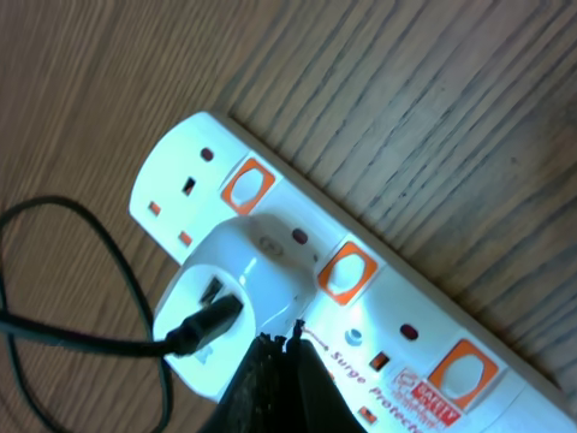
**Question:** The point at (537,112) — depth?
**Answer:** 136 mm

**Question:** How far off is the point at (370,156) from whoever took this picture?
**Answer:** 164 mm

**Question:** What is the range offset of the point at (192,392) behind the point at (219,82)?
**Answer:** 40 mm

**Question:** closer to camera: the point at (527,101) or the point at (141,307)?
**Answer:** The point at (527,101)

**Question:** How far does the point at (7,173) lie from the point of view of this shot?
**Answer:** 277 mm

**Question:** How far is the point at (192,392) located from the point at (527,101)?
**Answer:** 223 mm

